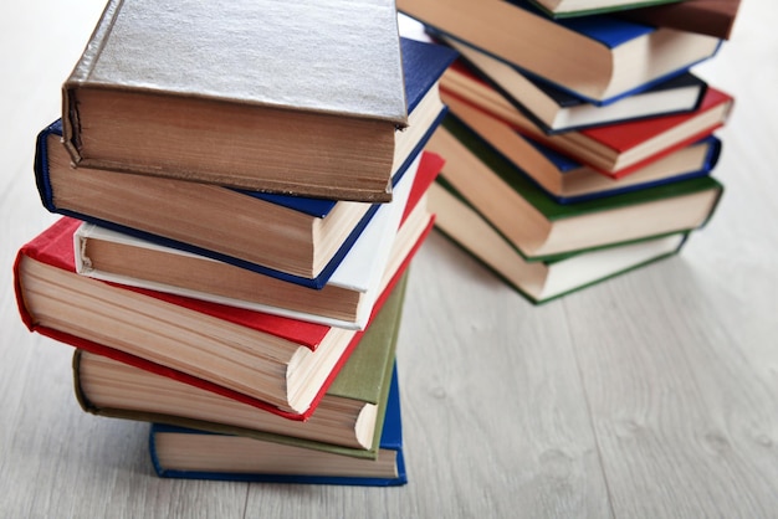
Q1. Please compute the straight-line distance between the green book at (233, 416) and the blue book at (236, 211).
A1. ~11.5 centimeters.

